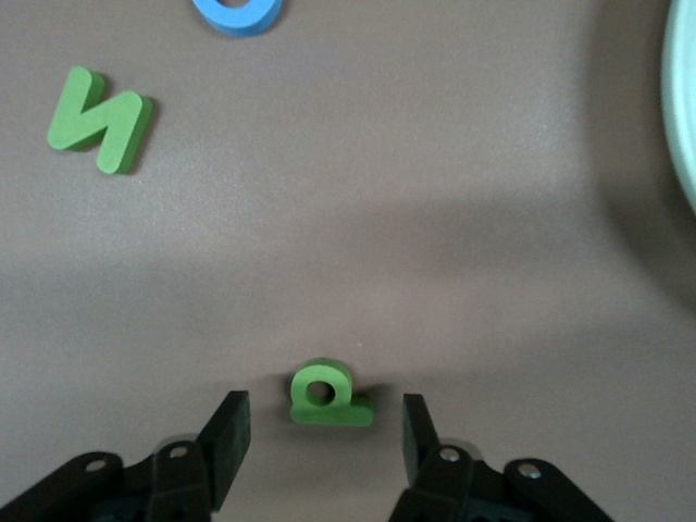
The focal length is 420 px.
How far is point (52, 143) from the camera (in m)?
0.155
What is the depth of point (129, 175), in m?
0.163
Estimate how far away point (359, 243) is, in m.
0.162
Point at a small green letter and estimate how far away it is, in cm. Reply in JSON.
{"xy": [85, 120], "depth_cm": 15.3}
